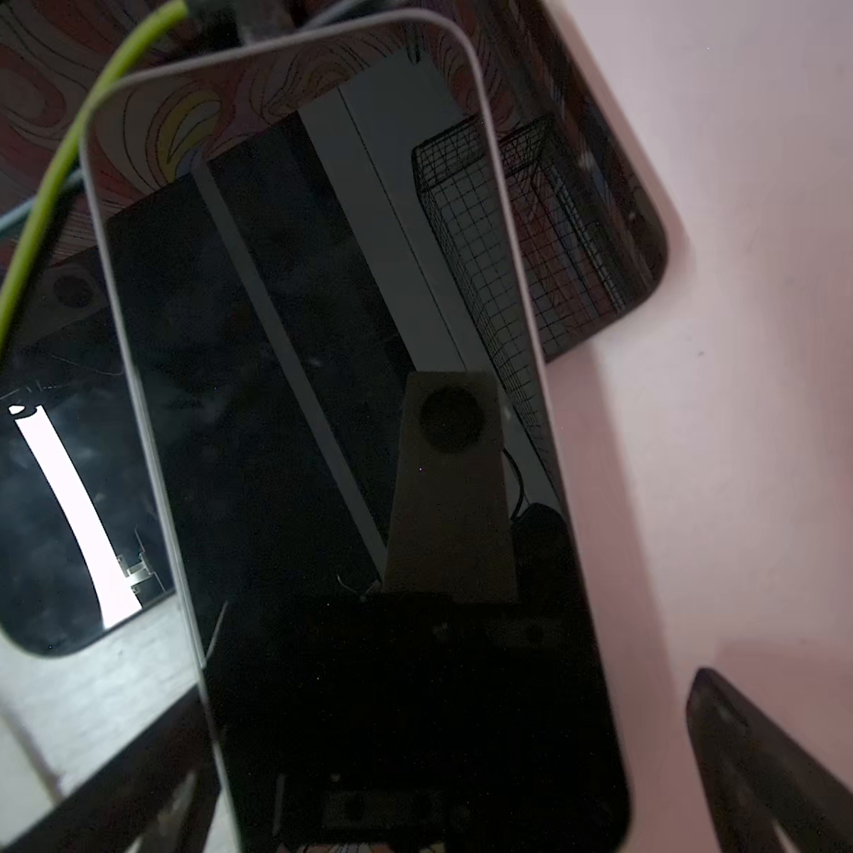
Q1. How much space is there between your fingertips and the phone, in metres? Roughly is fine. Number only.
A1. 0.07

